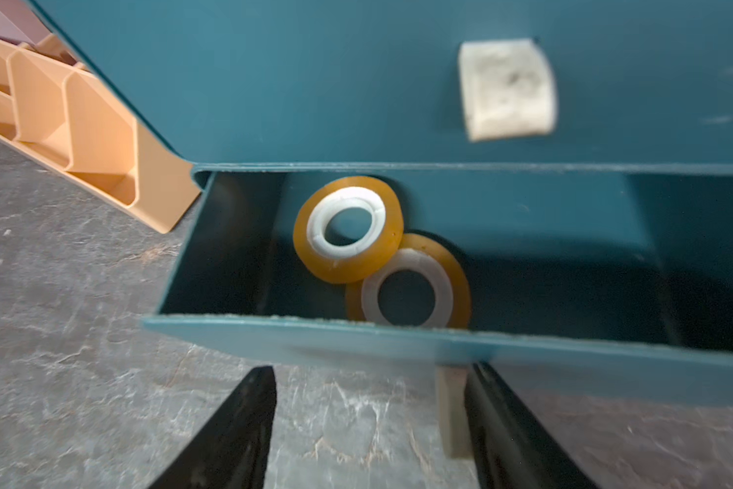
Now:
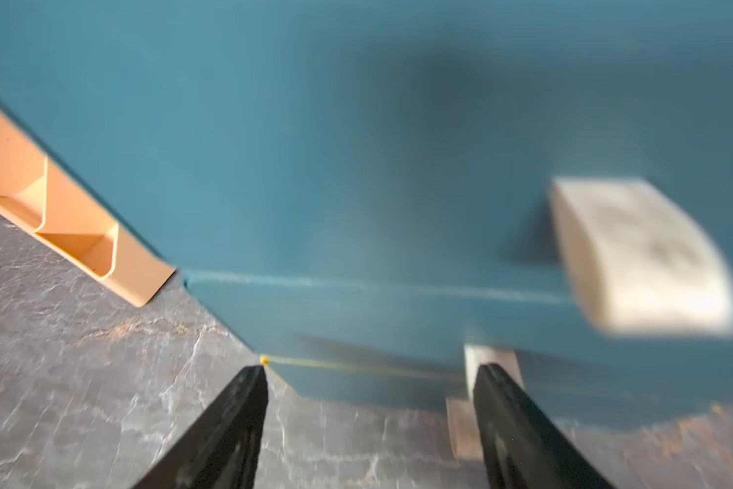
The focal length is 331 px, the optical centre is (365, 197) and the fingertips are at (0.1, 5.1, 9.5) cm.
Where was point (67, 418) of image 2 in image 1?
[115, 323]
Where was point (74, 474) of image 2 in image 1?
[127, 362]
